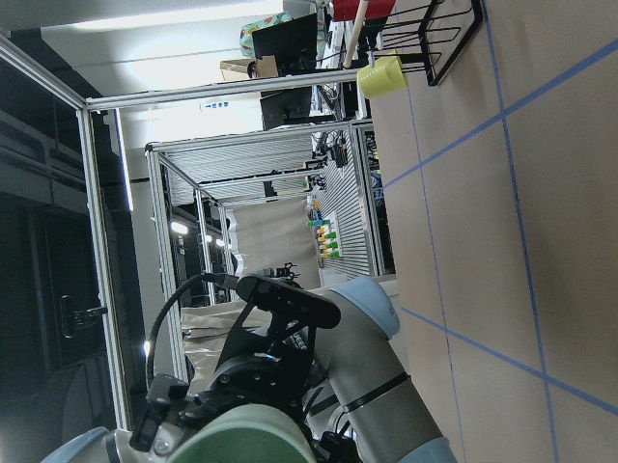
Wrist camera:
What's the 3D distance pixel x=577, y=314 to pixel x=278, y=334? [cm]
About 41.3 cm
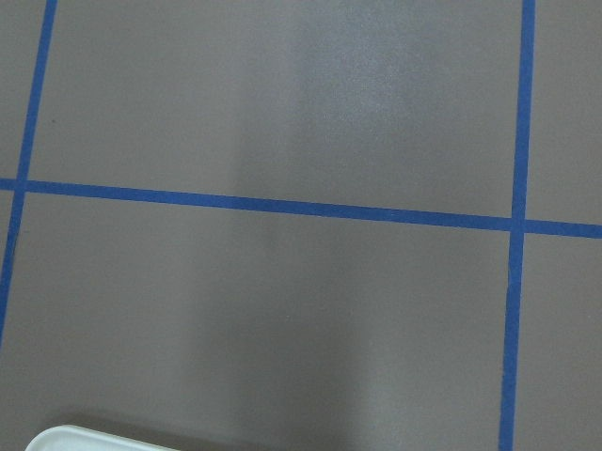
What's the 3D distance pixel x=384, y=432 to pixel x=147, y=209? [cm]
About 25.3 cm
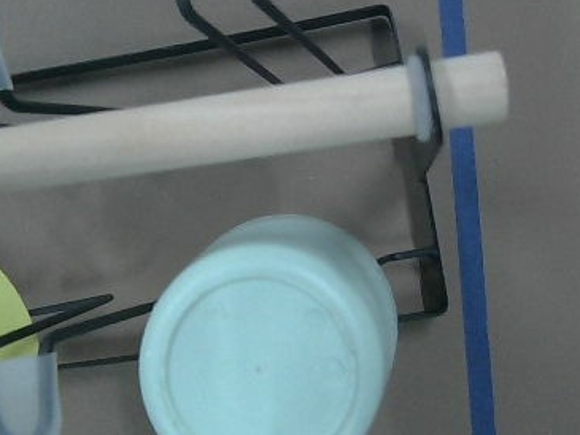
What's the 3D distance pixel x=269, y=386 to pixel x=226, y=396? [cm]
About 1.0 cm
